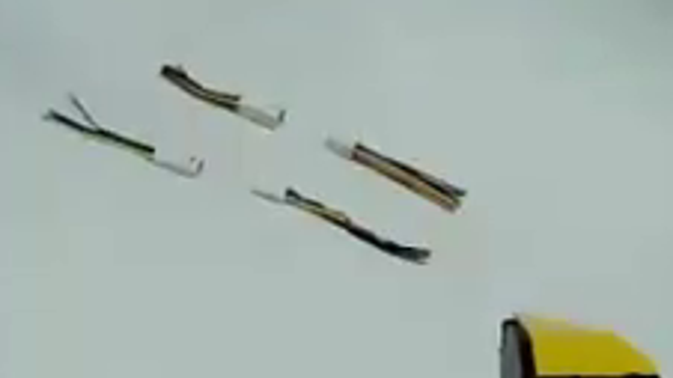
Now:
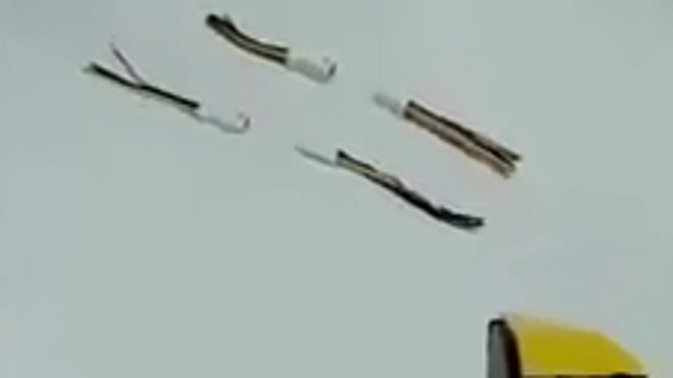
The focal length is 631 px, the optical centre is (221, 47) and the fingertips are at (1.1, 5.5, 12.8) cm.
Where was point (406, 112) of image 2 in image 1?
[354, 155]
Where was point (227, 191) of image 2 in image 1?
[182, 233]
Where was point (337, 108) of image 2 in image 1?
[287, 151]
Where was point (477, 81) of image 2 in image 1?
[424, 124]
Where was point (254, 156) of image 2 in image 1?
[208, 198]
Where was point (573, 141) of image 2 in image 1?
[519, 176]
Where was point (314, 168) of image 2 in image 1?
[265, 207]
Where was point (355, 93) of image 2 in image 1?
[305, 138]
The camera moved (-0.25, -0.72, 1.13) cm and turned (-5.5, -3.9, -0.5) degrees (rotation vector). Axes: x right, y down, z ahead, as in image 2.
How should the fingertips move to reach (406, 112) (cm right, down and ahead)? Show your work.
Same point in image 1: (354, 155)
Lens distortion: small
Without the rotation = (354, 155) rotated by (5.5, 3.9, 0.5) degrees = (397, 96)
Shift in y = 96 - 112 = -16 px
Pixels from centre = 96 - 47 = 49 px
Depth = (focal length * move down - pixels from centre * move ahead) / shift = (631 * (-0.72) - 49 * 1.13) / (-16) = (-454.32 - 55.37) / (-16) = -509.69 / (-16) = 31.9 cm
Right of the camera: about 9.7 cm
Down from the camera: about 3.4 cm
Offset = (right, down, depth) - fingertips = (9.7, 3.4, 31.9) - (1.1, 5.5, 12.8) = (8.6, -2.1, 19.1) cm
Between the fingers? no
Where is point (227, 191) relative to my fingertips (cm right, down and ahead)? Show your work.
Same point in image 1: (182, 233)
Lens distortion: too large to triangulate
Estimated depth: about 27.8 cm
Right of the camera: about 0.3 cm
Down from the camera: about 6.5 cm
Offset = (right, down, depth) - fingertips = (0.3, 6.5, 27.8) - (1.1, 5.5, 12.8) = (-0.8, 1.0, 15.0) cm
Between the fingers? no
